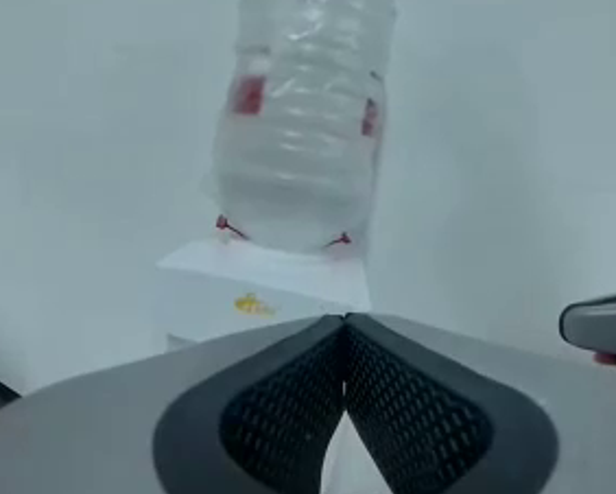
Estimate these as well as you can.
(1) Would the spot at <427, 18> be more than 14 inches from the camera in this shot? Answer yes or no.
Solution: yes
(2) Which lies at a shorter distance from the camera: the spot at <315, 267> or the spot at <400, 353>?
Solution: the spot at <400, 353>
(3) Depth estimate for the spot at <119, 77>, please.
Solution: 26.8 inches
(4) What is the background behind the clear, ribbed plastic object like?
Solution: A plain, pale surface
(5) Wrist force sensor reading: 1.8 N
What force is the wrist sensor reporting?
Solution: The wrist sensor is reporting a force of 1.8 N.
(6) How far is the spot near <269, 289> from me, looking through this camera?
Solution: 17.5 inches
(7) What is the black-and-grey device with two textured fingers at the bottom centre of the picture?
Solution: Gripper
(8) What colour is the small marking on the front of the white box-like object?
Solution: Yellow
